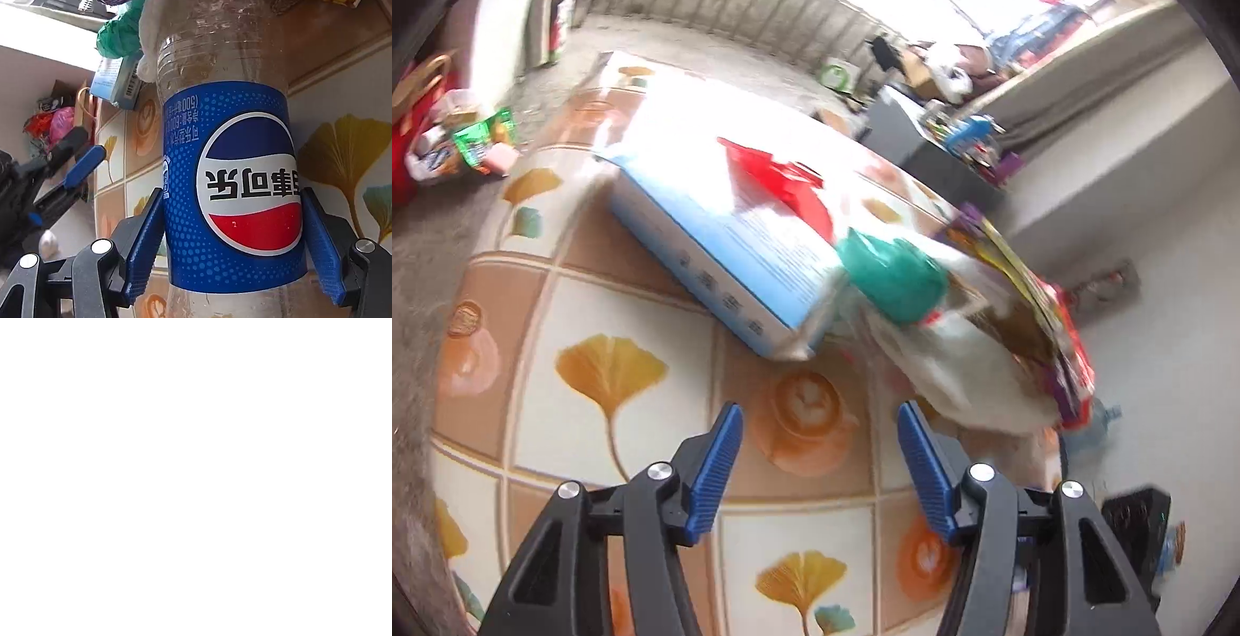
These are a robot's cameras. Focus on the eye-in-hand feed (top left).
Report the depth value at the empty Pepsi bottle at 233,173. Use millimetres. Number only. 93
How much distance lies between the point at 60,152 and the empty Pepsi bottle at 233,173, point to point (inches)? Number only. 6.2
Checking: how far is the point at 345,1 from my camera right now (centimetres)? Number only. 9.9
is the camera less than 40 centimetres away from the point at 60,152 yes
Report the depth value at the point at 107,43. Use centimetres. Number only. 24.1
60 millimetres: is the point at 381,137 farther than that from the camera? yes
